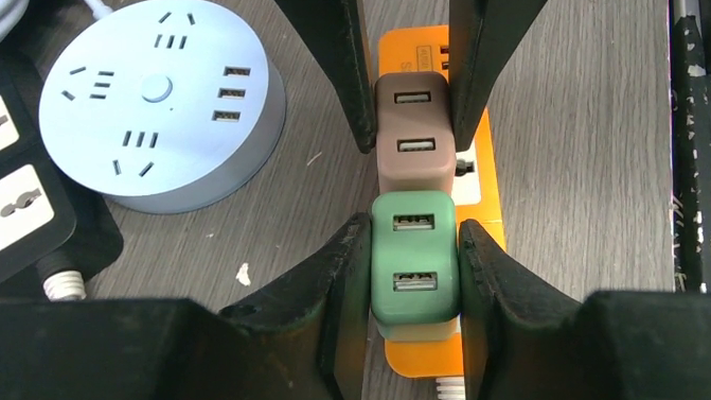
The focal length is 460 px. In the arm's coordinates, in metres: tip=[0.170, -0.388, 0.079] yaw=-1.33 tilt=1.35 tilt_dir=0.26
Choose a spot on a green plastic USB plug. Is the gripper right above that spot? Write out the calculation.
Green plastic USB plug: at (413, 215)
Spot straight below the gripper: (413, 226)
Error right in the image: about 0.001 m
Error up in the image: about -0.001 m
Image right, in the arm's axes = (cos(yaw), sin(yaw)) = (cos(-1.33), sin(-1.33)) = (0.238, -0.971)
Image up, in the arm's axes = (-sin(yaw), cos(yaw)) = (0.971, 0.238)
Move = error right * image right + error up * image up = 0.001 * (0.238, -0.971) + (-0.001) * (0.971, 0.238) = (-0.001, -0.001) m
New position = tip + move = (0.170, -0.388) + (-0.001, -0.001) = (0.169, -0.389) m
Distance to move = sqrt((-0.001)^2 + (-0.001)^2) = 0.001 m
Lined up (within 0.02 m)? 0.001 < 0.02, so yes
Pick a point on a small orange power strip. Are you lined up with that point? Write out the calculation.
Small orange power strip: at (413, 49)
Spot straight below the gripper: (413, 226)
Error right in the image: about -0.004 m
Error up in the image: about 0.100 m
Image right, in the arm's axes = (cos(yaw), sin(yaw)) = (cos(-1.33), sin(-1.33)) = (0.238, -0.971)
Image up, in the arm's axes = (-sin(yaw), cos(yaw)) = (0.971, 0.238)
Move = error right * image right + error up * image up = -0.004 * (0.238, -0.971) + 0.100 * (0.971, 0.238) = (0.096, 0.028) m
New position = tip + move = (0.170, -0.388) + (0.096, 0.028) = (0.266, -0.360) m
Distance to move = sqrt(0.096^2 + 0.028^2) = 0.100 m
Lined up (within 0.02 m)? 0.100 >= 0.02, so no
